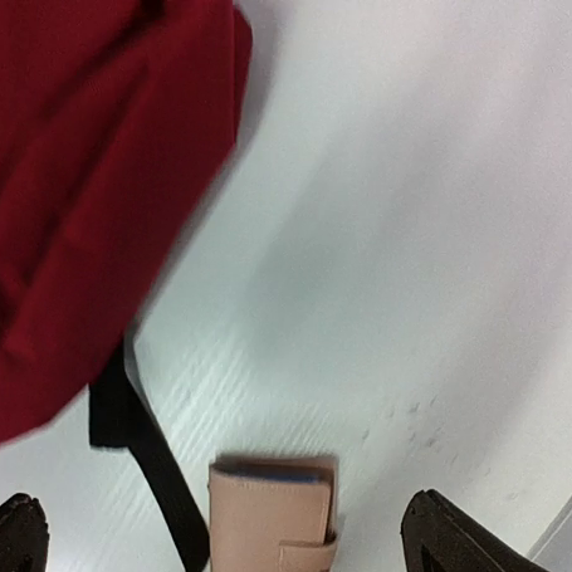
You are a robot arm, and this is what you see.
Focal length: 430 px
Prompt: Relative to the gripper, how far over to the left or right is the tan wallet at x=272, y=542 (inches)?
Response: 0.9 inches right

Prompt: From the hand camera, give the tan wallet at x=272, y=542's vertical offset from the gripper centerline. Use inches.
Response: 5.7 inches down

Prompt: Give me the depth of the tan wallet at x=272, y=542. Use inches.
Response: 9.2 inches

